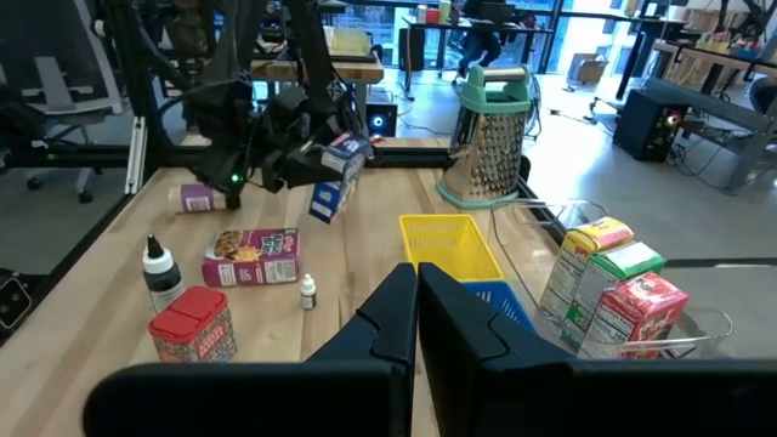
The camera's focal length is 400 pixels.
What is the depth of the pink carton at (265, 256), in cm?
50.5
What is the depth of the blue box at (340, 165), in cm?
58.9
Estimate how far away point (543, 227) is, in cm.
69.5
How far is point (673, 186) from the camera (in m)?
2.825
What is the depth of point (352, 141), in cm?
57.5
